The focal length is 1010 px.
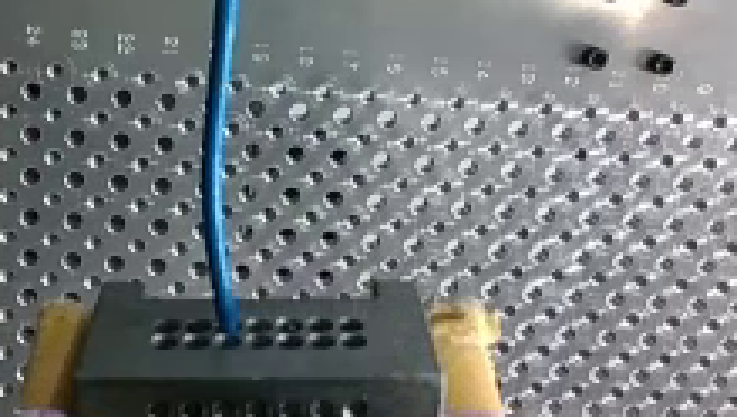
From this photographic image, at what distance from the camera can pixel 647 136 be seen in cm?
48.2

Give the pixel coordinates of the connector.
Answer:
[257,368]

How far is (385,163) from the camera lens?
0.470 m

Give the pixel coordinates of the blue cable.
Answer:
(223, 95)

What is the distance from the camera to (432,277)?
49.0 centimetres

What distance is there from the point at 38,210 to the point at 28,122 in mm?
42

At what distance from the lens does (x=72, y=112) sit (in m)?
0.439

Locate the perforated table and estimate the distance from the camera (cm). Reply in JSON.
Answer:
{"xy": [624, 263], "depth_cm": 50.1}

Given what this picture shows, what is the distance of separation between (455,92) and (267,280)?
12.4cm

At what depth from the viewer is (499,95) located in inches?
18.27

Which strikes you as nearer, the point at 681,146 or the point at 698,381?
the point at 681,146

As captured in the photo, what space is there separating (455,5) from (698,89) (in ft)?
0.386

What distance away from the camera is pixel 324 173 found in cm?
46.5

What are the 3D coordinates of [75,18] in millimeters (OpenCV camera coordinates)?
(-126, -82, 426)

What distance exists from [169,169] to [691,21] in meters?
0.240

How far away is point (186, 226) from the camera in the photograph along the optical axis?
46.4cm

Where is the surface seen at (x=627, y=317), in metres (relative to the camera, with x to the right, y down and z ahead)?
(0.124, 0.053, 0.512)

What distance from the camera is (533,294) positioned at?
1.645ft
